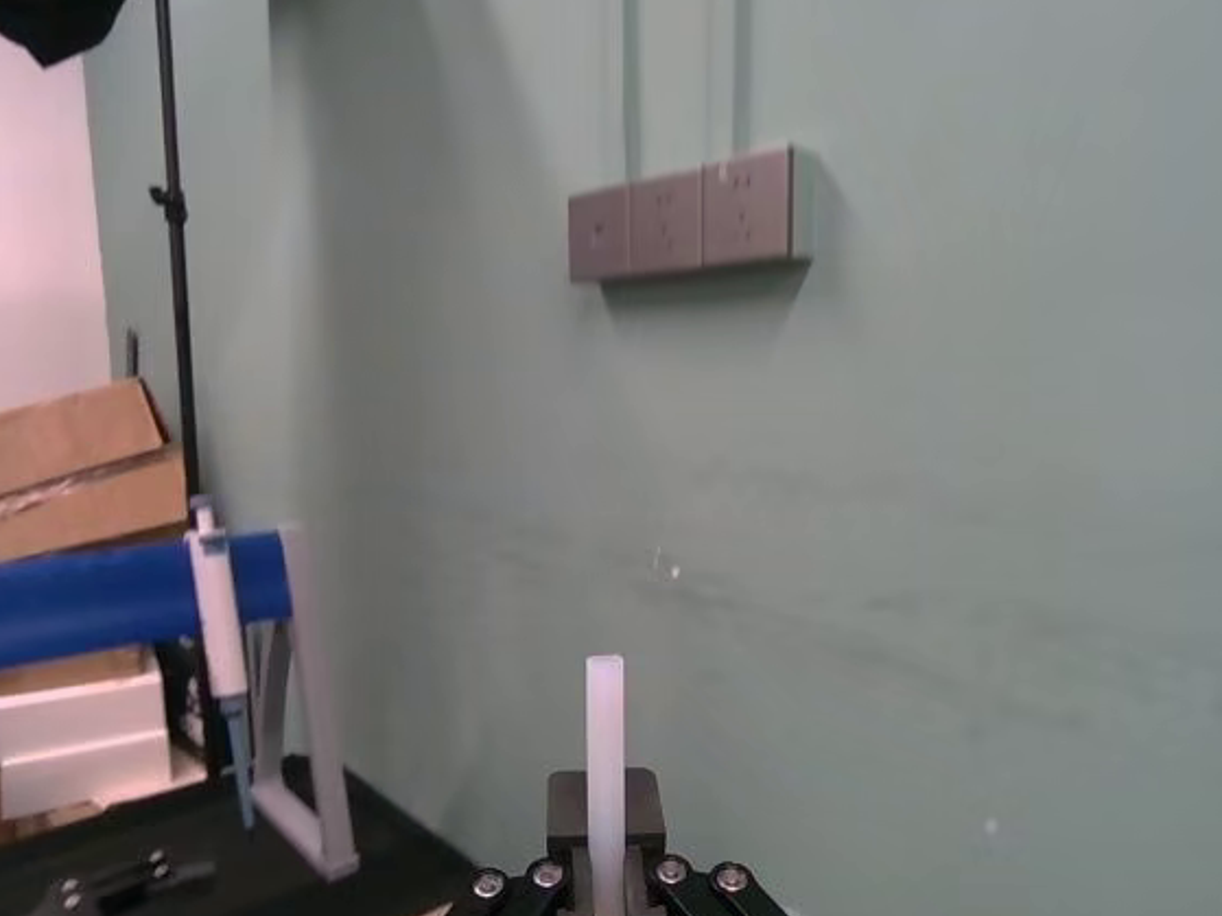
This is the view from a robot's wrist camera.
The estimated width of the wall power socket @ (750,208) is 3.3 in.
